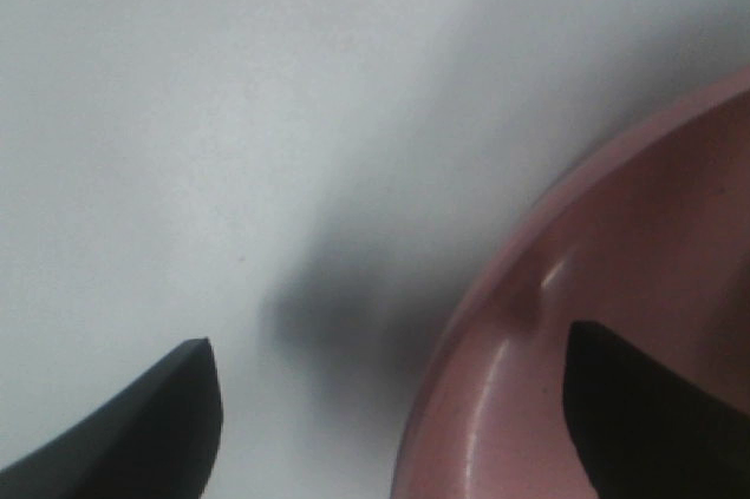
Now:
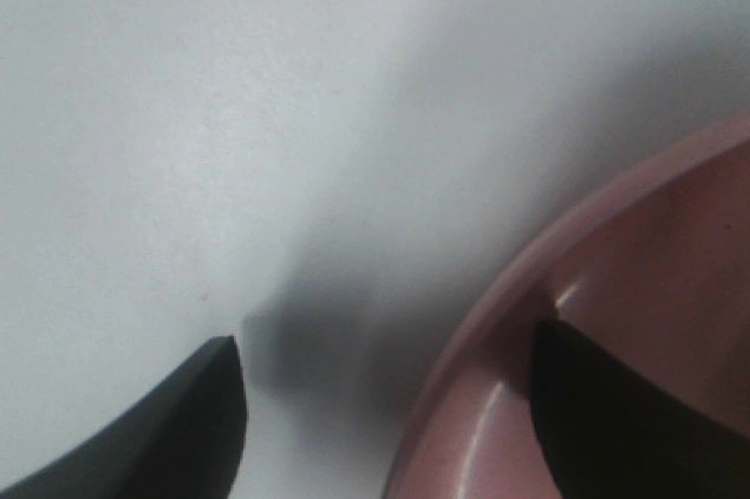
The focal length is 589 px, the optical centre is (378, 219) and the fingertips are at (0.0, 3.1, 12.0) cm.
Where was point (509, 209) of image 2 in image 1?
[521, 175]
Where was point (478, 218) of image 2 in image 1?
[492, 184]
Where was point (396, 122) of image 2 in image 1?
[417, 93]
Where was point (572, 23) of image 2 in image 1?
[581, 3]
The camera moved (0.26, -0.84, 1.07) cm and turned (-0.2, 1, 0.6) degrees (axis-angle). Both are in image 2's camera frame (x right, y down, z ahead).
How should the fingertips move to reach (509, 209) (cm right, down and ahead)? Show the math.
Same point in image 1: (521, 175)
Lens distortion: small
With the camera's turn undone = (521, 175) rotated by (0.2, -1, -0.6) degrees = (510, 172)
Disparity in y = 172 - 209 = -37 px
Pixels from centre = 172 - 219 = -47 px
Depth = (focal length * move down - pixels from centre * move ahead) / disparity = (589 * (-0.84) - (-47) * 1.07) / (-37) = (-494.76 - (-50.29)) / (-37) = -444.47 / (-37) = 12.0 cm
Right of the camera = (x - centre x) * depth / focal length = (509 - 378) * 12.0 / 589 = 2.7 cm
Down from the camera = (y - centre y) * depth / focal length = (209 - 219) * 12.0 / 589 = -0.2 cm
Offset = (right, down, depth) - fingertips = (2.7, -0.2, 12.0) - (0.0, 3.1, 12.0) = (2.7, -3.3, 0.0) cm
Between the fingers? no
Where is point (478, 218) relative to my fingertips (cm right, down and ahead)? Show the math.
Same point in image 1: (492, 184)
Lens distortion: small
With the camera's turn undone = (492, 184) rotated by (0.2, -1, -0.6) degrees = (481, 181)
Disparity in y = 181 - 218 = -37 px
Pixels from centre = 181 - 219 = -38 px
Depth = (focal length * move down - pixels from centre * move ahead) / disparity = (589 * (-0.84) - (-38) * 1.07) / (-37) = (-494.76 - (-40.66)) / (-37) = -454.1 / (-37) = 12.3 cm
Right of the camera = (x - centre x) * depth / focal length = (478 - 378) * 12.3 / 589 = 2.1 cm
Down from the camera = (y - centre y) * depth / focal length = (218 - 219) * 12.3 / 589 = 0.0 cm
Offset = (right, down, depth) - fingertips = (2.1, 0.0, 12.3) - (0.0, 3.1, 12.0) = (2.1, -3.1, 0.3) cm
Between the fingers? no
